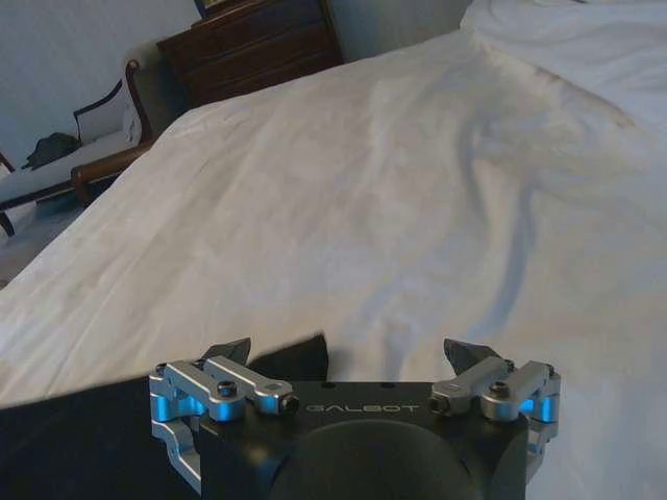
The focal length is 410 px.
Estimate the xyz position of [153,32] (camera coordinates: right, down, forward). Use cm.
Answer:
(-133.8, -169.3, 309.8)

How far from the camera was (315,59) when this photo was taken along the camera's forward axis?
2.724 meters

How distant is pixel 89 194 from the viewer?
167.7cm

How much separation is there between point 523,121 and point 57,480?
0.712 meters

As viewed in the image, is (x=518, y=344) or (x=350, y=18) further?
(x=350, y=18)

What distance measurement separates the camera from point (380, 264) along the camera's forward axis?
44.9cm

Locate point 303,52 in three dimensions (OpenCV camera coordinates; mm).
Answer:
(-163, -1337, 2700)

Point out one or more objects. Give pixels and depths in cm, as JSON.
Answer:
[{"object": "clothes", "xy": [83, 438], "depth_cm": 36.7}]

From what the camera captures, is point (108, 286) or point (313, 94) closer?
point (108, 286)

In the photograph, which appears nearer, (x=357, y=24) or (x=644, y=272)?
(x=644, y=272)

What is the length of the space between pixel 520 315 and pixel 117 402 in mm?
381

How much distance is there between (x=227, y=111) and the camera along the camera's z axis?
1290 mm

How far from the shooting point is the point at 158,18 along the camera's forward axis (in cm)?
304.1

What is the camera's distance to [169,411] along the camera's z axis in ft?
0.545

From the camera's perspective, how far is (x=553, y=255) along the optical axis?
379mm

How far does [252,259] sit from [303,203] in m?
0.128

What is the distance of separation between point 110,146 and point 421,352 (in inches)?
126.03

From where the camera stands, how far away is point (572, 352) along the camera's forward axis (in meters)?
0.295
